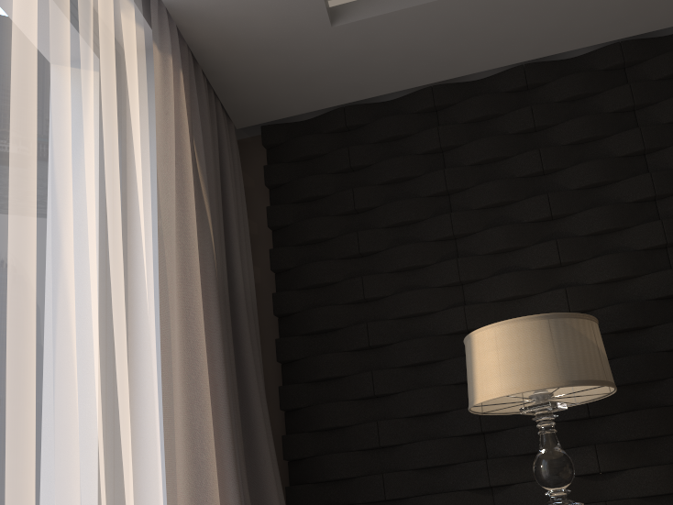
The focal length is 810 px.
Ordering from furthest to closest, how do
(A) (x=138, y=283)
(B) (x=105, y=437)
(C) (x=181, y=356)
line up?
1. (C) (x=181, y=356)
2. (A) (x=138, y=283)
3. (B) (x=105, y=437)

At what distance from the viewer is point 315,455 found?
3179 mm

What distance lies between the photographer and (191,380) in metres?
2.54

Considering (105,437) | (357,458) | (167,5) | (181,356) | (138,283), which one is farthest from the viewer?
(357,458)

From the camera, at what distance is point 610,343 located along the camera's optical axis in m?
2.95

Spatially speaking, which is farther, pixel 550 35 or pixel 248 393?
pixel 550 35

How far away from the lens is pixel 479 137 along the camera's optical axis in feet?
11.1

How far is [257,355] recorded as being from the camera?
3.27m

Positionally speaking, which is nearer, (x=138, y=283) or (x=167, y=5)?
(x=138, y=283)

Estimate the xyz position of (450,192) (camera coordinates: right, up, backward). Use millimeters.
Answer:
(478, 249, -3350)

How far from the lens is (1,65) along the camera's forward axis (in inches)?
68.6

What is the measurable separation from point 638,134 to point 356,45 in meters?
1.17

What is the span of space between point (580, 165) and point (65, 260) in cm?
210

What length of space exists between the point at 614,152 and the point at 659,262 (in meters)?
0.48

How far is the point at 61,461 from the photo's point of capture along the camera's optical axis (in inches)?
67.1

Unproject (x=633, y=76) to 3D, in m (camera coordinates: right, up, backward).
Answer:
(1.22, 0.72, -3.26)

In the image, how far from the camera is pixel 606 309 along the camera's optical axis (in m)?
2.97

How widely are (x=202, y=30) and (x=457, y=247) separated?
4.24ft

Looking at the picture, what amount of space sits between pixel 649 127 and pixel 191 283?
1.87m

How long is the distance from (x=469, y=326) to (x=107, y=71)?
5.29 feet

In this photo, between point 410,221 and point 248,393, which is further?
point 410,221

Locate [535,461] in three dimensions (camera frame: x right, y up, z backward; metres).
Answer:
(0.61, -0.64, -2.41)

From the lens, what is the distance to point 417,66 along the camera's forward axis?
336 centimetres
